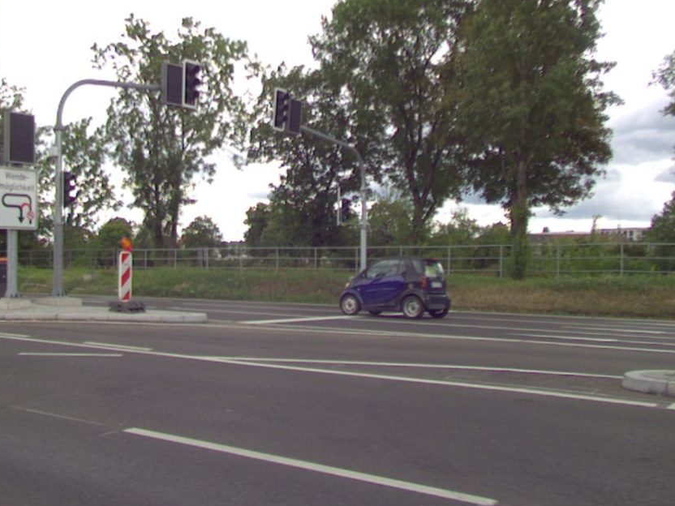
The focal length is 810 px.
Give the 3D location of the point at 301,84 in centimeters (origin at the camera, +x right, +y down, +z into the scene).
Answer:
(-175, -763, 3773)

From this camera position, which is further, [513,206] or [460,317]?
[513,206]

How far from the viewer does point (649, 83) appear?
30938 millimetres

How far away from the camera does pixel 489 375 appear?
9.28 meters

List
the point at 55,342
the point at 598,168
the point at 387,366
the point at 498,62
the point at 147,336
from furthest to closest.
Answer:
the point at 598,168
the point at 498,62
the point at 147,336
the point at 55,342
the point at 387,366

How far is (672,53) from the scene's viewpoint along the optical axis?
32.7 m

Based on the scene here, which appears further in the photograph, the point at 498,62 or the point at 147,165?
the point at 147,165

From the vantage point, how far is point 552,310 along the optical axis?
25.5m

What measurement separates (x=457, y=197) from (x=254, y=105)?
13.7m

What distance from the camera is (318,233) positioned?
39325 millimetres

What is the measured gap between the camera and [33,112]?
5487 centimetres

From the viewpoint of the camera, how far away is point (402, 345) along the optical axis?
12922 millimetres

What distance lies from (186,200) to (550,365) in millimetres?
36707

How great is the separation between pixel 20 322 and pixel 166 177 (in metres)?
29.4

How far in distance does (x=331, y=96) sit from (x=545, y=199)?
1065 centimetres

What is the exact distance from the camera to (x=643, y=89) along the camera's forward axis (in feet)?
102

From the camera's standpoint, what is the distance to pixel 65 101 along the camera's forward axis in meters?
19.2

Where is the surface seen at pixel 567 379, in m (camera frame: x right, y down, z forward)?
(2.38, 1.28, 8.98)

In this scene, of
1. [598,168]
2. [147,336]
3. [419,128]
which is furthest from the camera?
[419,128]

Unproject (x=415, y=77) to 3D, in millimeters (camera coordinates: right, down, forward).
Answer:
(3294, -7411, 35763)

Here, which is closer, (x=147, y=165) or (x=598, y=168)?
(x=598, y=168)

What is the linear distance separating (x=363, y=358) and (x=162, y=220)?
3629 centimetres

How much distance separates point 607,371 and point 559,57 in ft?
62.0
